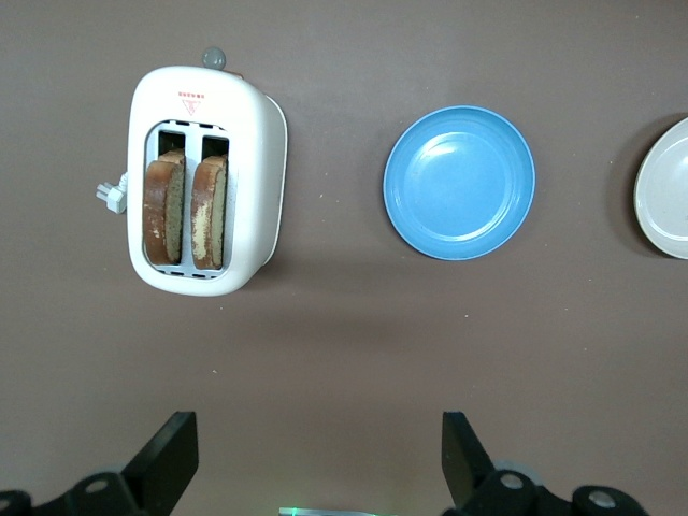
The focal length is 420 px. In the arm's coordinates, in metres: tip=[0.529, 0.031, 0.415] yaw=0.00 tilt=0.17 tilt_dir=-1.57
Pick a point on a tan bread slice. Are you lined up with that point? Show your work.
Tan bread slice: at (163, 185)
Spot straight below the gripper: (339, 230)
Error right in the image ~ -0.148 m
Error up in the image ~ 0.080 m
Image right, in the arm's axes = (cos(yaw), sin(yaw)) = (cos(0.00), sin(0.00)) = (1.000, 0.000)
Image up, in the arm's axes = (-sin(yaw), cos(yaw)) = (0.000, 1.000)
Move = error right * image right + error up * image up = -0.148 * (1.000, 0.000) + 0.080 * (0.000, 1.000) = (-0.148, 0.080) m
New position = tip + move = (0.529, 0.031) + (-0.148, 0.080) = (0.381, 0.111) m
Length of the move = sqrt((-0.148)**2 + 0.080**2) = 0.168 m
Lined up (within 0.02 m)? 0.168 >= 0.02, so no
